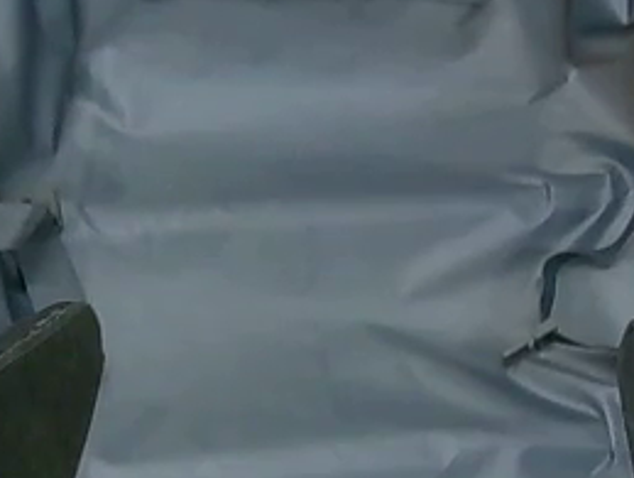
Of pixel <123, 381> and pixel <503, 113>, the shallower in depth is pixel <123, 381>.
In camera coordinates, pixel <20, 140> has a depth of 19.8 inches.
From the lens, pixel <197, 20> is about 21.5 inches away.
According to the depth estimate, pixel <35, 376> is 5.1 inches from the camera.
